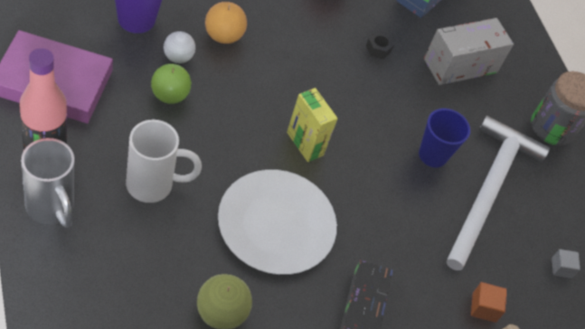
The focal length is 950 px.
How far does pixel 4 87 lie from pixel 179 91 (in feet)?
0.840

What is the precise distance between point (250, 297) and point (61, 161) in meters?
0.315

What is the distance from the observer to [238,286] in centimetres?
123.4

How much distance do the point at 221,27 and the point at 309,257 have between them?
15.95 inches

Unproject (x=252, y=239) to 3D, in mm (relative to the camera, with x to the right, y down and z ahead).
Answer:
(-56, 105, 1347)

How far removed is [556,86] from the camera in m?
1.488

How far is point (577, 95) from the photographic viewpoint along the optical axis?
1.475 meters

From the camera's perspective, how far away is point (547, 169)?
4.996 feet

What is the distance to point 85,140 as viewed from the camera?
139.0 cm

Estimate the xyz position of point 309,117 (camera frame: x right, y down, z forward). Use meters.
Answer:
(0.025, -0.069, 1.385)

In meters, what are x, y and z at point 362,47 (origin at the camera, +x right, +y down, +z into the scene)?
(0.117, -0.196, 1.595)

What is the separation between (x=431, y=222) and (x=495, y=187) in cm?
11.7

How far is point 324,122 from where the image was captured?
1367 millimetres

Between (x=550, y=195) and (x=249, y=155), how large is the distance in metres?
0.476

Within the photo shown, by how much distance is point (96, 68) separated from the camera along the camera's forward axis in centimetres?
142.8

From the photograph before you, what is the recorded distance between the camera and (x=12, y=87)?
1.381 meters

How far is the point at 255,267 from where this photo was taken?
4.296 ft

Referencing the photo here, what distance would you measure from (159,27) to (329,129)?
0.351 metres
